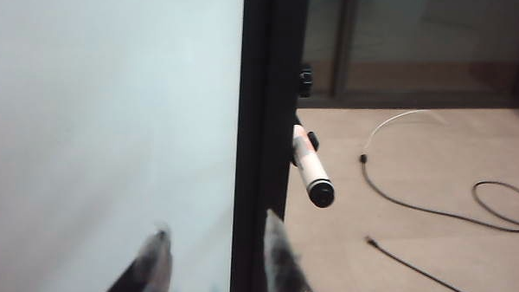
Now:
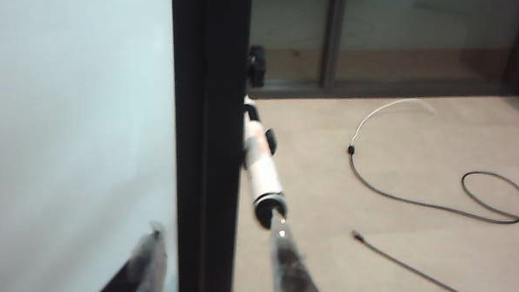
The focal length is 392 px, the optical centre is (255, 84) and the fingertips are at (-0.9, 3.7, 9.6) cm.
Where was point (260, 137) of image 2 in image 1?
[305, 137]
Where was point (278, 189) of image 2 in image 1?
[326, 177]
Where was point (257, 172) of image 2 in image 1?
[307, 164]
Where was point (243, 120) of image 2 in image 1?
[293, 123]
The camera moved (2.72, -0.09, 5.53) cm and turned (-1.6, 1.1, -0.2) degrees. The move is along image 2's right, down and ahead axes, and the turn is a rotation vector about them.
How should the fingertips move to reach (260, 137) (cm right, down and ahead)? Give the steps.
Same point in image 1: (305, 137)
Lens distortion: small
Corrected for the turn = (305, 137) rotated by (1.6, -1.1, 0.2) degrees = (297, 126)
Shift in x = 297 − 260 = 37 px
Pixels from centre = 297 − 255 = 42 px
Depth = (focal length × move right − pixels from centre × move ahead) / shift = (392 × 2.72 − 42 × 5.53) / 37 = (1066.24 − 232.26) / 37 = 833.98 / 37 = 22.5 cm
Right of the camera = (x − centre x) × depth / focal length = (260 − 255) × 22.5 / 392 = 0.3 cm
Down from the camera = (y − centre y) × depth / focal length = (137 − 84) × 22.5 / 392 = 3.0 cm
From the fingertips = (right, down, depth) − fingertips = (0.3, 3.0, 22.5) − (-0.9, 3.7, 9.6) = (1.2, -0.7, 12.9) cm
Would closing now pinch that exact spot? no
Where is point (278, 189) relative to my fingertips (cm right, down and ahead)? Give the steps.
Same point in image 1: (326, 177)
Lens distortion: small
Corrected for the turn = (326, 177) rotated by (1.6, -1.1, 0.2) degrees = (318, 165)
Shift in x = 318 − 278 = 40 px
Pixels from centre = 318 − 255 = 63 px
Depth = (focal length × move right − pixels from centre × move ahead) / shift = (392 × 2.72 − 63 × 5.53) / 40 = (1066.24 − 348.39) / 40 = 717.85 / 40 = 17.9 cm
Right of the camera = (x − centre x) × depth / focal length = (278 − 255) × 17.9 / 392 = 1.1 cm
Down from the camera = (y − centre y) × depth / focal length = (189 − 84) × 17.9 / 392 = 4.8 cm
From the fingertips = (right, down, depth) − fingertips = (1.1, 4.8, 17.9) − (-0.9, 3.7, 9.6) = (2.0, 1.1, 8.3) cm
Would closing now pinch that exact spot? no
